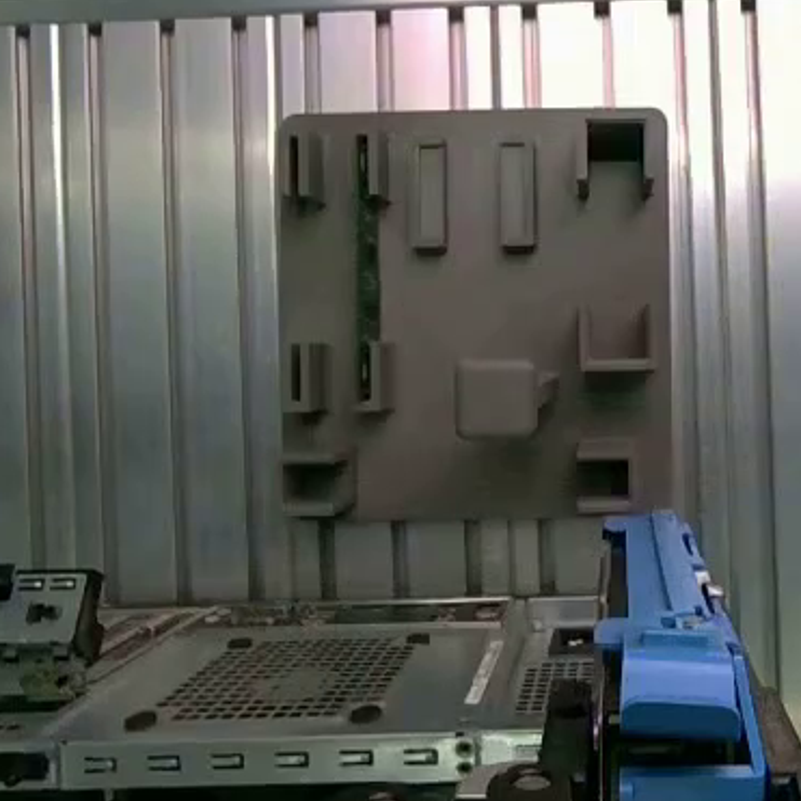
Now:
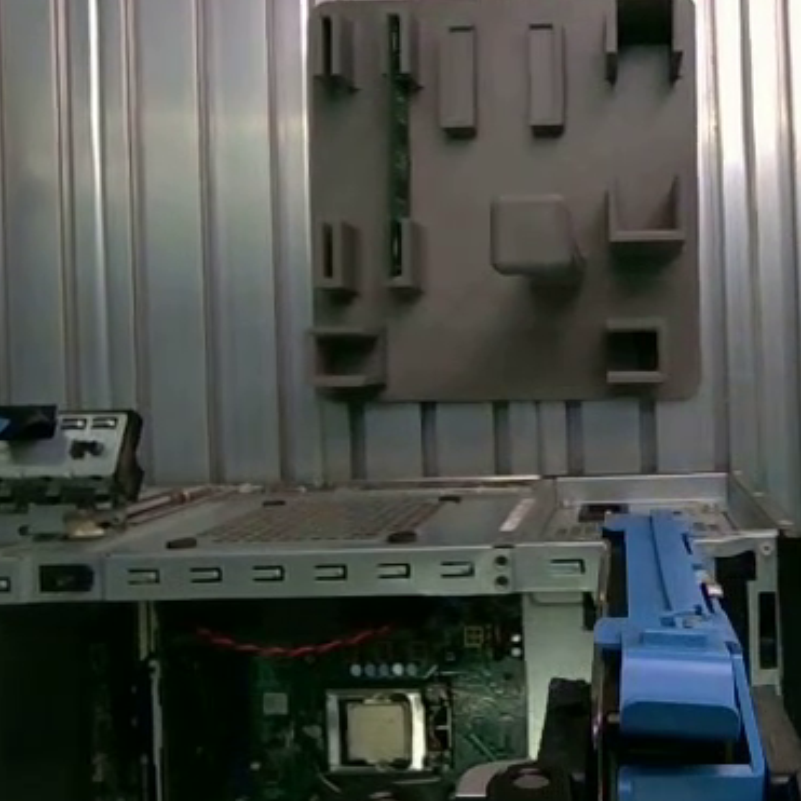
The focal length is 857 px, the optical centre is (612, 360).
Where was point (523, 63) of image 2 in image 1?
[494, 180]
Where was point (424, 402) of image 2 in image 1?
[394, 521]
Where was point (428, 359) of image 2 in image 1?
[398, 478]
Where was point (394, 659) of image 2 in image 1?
hidden
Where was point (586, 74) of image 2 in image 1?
[558, 193]
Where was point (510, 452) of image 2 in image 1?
[482, 569]
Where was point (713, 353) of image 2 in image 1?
[685, 469]
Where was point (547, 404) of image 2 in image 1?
[518, 522]
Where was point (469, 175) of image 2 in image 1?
[439, 293]
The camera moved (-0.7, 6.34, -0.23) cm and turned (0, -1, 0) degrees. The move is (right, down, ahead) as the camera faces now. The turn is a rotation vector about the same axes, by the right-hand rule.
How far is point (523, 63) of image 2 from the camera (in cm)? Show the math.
Same point in image 1: (494, 180)
Lens distortion: small
With the camera's turn undone = (494, 180) rotated by (0, 1, 0) degrees = (509, 180)
Parallax in y = 180 − 63 = 117 px
Pixels from centre = 180 − 360 = -180 px
Depth = (focal length × move down − pixels from centre × move ahead) ÷ parallax = (857 × 6.34 − (-180) × (-0.23)) ÷ 117 = (5433.38 − 41.4) ÷ 117 = 5391.98 ÷ 117 = 46.1 cm
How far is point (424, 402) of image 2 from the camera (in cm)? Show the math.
Same point in image 1: (394, 521)
Lens distortion: small
With the camera's turn undone = (394, 521) rotated by (0, 1, 0) degrees = (410, 520)
Parallax in y = 520 − 402 = 118 px
Pixels from centre = 520 − 360 = 160 px
Depth = (focal length × move down − pixels from centre × move ahead) ÷ parallax = (857 × 6.34 − 160 × (-0.23)) ÷ 118 = (5433.38 − (-36.8)) ÷ 118 = 5470.18 ÷ 118 = 46.4 cm
